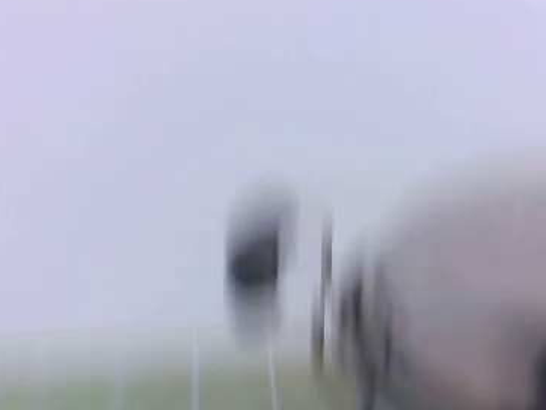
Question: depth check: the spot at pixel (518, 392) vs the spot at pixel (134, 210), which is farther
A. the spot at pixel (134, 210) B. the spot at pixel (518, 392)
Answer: A

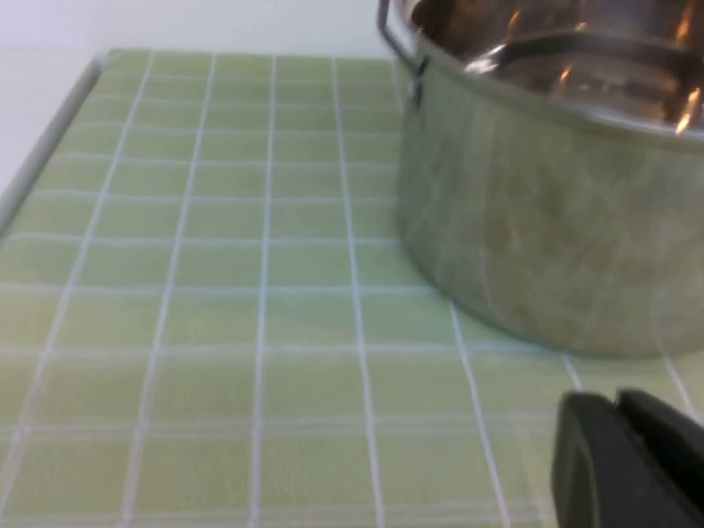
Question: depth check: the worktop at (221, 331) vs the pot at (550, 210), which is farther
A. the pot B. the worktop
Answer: B

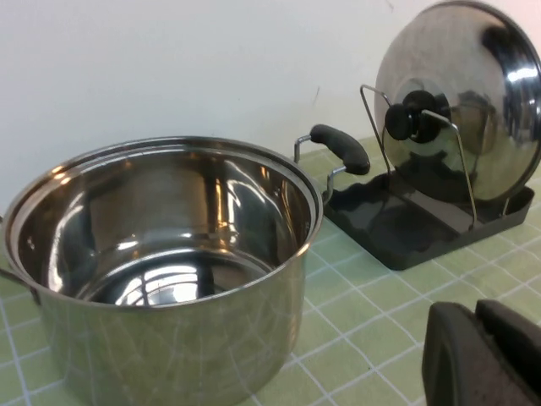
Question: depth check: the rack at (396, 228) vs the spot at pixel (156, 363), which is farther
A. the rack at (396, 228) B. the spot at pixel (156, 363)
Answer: A

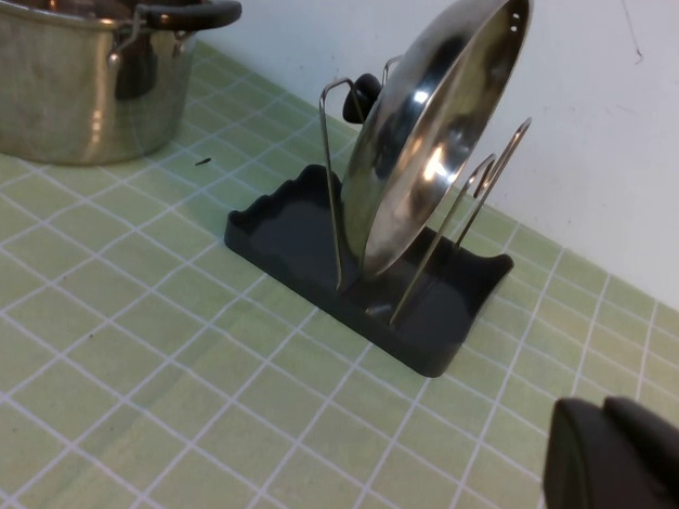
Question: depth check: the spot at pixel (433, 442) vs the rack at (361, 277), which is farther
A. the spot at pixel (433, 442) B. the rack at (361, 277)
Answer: B

